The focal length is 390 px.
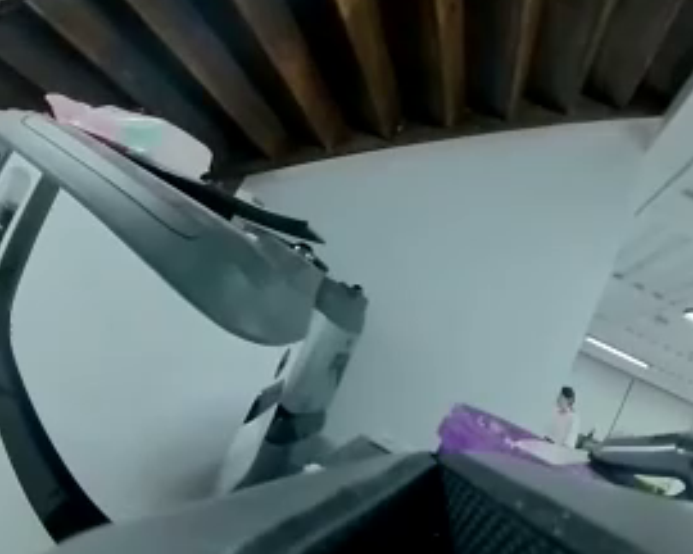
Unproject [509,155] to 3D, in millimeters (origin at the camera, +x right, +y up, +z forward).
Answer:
(698, 540, 1539)

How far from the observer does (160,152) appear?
0.578 m

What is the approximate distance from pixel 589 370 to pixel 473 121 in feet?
14.262

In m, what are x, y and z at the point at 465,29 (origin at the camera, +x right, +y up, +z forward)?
(0.394, 0.893, 1.189)

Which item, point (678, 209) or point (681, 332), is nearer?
point (678, 209)

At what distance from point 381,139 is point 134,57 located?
1043mm

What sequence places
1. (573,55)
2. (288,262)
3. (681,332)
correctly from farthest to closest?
(681,332) → (573,55) → (288,262)

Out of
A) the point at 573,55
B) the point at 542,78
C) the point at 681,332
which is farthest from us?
the point at 681,332

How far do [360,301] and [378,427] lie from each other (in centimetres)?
55.6

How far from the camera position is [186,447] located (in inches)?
17.67

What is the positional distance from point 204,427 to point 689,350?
15.866 feet

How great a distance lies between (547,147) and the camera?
4.916ft

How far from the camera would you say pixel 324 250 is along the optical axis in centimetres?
169.4

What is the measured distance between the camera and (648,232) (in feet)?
7.751

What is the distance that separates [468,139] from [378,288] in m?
0.776

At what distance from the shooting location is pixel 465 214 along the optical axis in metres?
1.546

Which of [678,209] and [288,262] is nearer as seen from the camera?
[288,262]

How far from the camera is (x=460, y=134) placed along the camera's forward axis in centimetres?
161.0

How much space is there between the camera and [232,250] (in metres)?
0.468

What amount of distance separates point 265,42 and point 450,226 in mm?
977

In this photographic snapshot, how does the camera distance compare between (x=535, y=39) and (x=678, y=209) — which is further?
(x=678, y=209)

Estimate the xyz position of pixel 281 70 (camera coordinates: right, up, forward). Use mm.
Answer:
(-243, 698, 1245)

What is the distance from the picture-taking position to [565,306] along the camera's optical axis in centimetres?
138.0
